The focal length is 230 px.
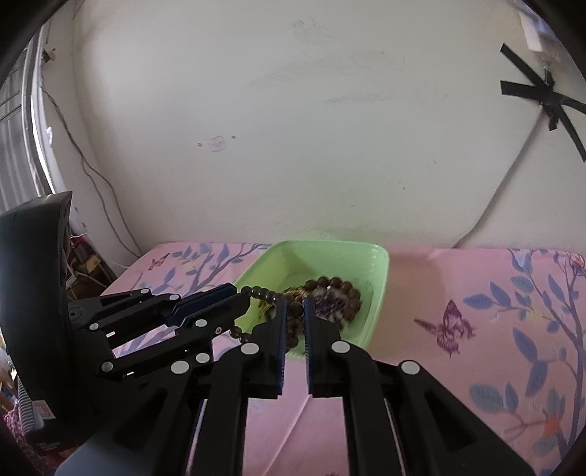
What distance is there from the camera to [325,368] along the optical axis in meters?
0.071

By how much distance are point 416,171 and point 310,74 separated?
0.582 ft

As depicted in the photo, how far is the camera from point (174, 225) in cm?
51.6

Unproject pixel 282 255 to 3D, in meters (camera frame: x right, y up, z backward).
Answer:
(-0.017, -0.008, -0.334)

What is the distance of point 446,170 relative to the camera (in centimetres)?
21.6

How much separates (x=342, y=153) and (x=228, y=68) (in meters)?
0.209

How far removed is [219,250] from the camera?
1.529 ft

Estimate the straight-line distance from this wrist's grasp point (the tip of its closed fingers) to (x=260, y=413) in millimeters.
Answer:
136

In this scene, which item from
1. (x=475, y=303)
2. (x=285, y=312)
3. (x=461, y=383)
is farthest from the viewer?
(x=475, y=303)

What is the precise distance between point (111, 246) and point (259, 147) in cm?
66.4

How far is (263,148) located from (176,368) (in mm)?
303

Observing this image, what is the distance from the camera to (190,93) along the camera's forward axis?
0.899 ft

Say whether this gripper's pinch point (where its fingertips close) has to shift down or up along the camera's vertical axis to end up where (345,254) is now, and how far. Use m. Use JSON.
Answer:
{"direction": "up", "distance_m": 0.031}

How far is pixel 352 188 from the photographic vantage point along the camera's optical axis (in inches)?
11.40

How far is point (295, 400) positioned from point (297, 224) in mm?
263

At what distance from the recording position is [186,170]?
15.06 inches

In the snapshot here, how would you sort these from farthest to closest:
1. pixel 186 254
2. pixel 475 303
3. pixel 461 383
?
pixel 186 254
pixel 475 303
pixel 461 383

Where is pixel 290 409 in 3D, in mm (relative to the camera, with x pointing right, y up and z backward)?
(-3, -152, -175)

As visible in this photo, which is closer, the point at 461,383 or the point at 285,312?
the point at 285,312

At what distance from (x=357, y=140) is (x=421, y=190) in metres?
0.104

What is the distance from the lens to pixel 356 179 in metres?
0.279

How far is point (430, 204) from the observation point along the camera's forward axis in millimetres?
253

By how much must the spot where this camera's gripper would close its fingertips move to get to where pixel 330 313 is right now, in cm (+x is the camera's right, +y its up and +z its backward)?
(3.8, -3.2, -10.6)

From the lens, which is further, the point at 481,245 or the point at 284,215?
the point at 284,215

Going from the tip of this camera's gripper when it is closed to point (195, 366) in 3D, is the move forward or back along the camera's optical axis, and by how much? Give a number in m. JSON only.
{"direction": "back", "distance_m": 0.062}

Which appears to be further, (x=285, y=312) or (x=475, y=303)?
(x=475, y=303)

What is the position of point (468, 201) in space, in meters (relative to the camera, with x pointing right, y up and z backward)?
(0.227, 0.064, -0.222)
